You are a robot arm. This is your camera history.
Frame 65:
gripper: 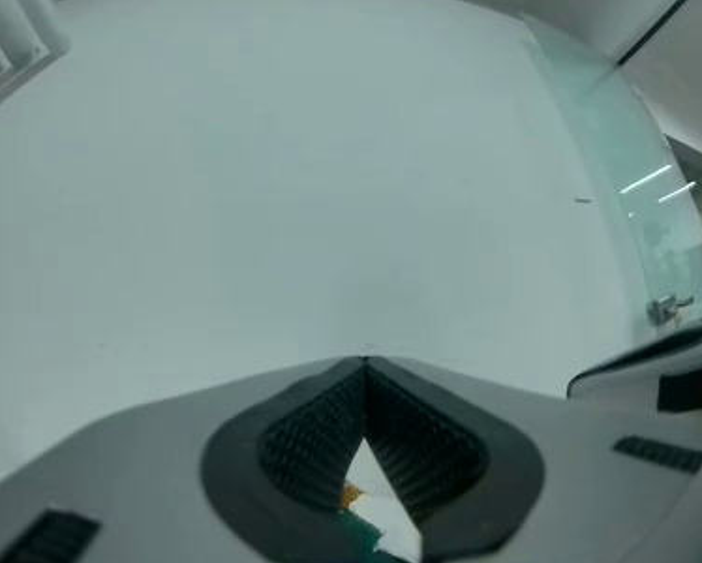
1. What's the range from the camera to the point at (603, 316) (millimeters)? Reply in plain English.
About 681 millimetres.
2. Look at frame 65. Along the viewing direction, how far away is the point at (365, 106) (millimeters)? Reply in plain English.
The camera is 665 millimetres from the point at (365, 106).
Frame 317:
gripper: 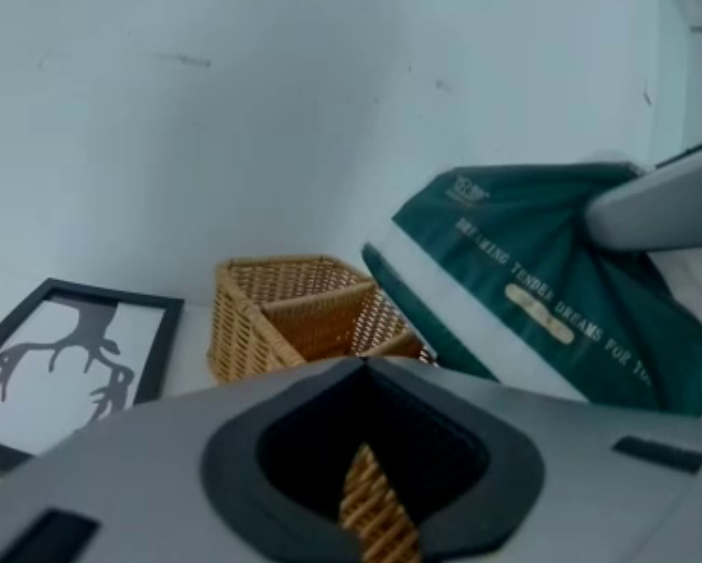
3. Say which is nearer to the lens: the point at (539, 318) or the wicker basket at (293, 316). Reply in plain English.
Looks like the point at (539, 318).
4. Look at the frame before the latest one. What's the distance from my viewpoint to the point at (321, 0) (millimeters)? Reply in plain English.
737 millimetres, roughly.
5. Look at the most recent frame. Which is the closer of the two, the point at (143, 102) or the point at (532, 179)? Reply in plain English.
Looks like the point at (532, 179).
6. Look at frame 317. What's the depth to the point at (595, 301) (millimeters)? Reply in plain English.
It's 93 millimetres away.
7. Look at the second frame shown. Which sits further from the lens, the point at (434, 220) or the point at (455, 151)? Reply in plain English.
The point at (455, 151) is the farther one.
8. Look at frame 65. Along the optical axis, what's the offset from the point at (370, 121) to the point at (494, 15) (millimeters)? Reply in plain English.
277 millimetres behind.
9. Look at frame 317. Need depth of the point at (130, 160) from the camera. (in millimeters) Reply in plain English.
Maybe 206 millimetres.
